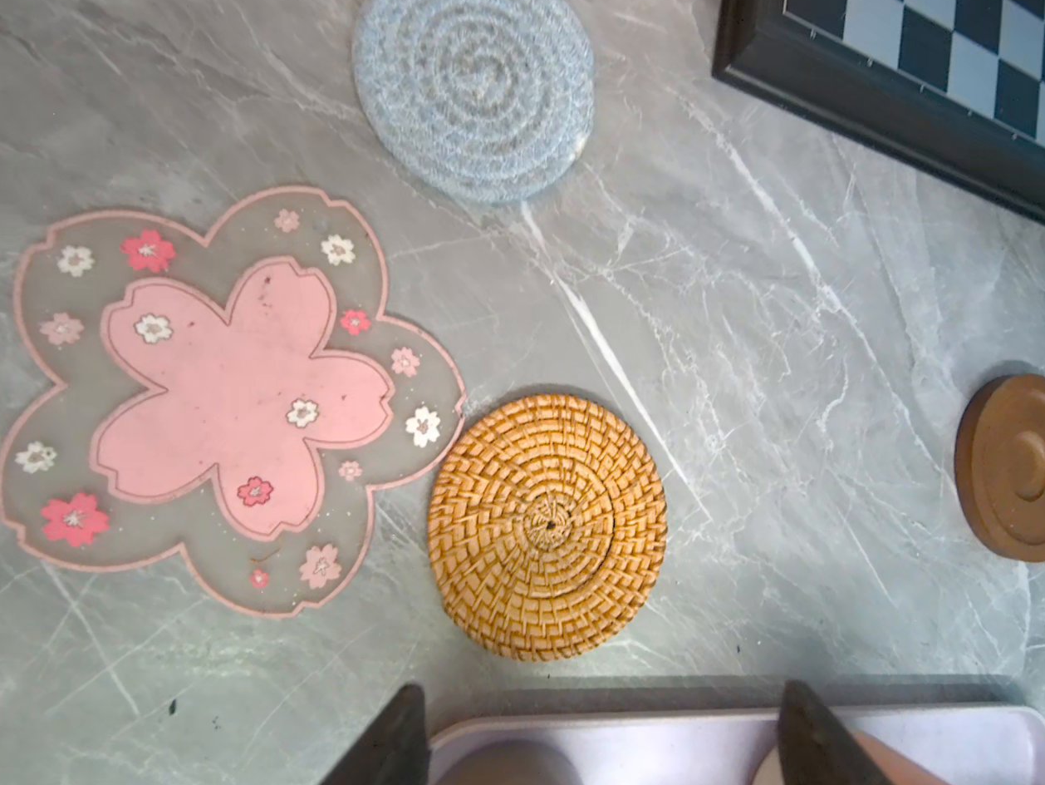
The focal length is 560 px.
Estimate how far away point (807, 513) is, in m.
0.299
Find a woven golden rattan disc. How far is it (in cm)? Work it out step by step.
Pixel: (550, 529)
Edge pixels: (429, 528), (665, 528)
Span in the image = 665 − 429 = 236 px
True span ≈ 10.5 cm
Depth = focal length × true span ÷ span in the image = 560 × 10.5 ÷ 236 = 24.9 cm
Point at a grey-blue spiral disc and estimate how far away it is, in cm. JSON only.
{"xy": [472, 47], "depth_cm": 25.0}
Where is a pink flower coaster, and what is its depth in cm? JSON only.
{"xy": [245, 397], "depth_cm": 21.3}
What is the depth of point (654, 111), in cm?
28.2
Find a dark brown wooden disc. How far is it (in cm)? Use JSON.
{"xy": [1020, 432], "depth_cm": 34.9}
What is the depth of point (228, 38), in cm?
21.9
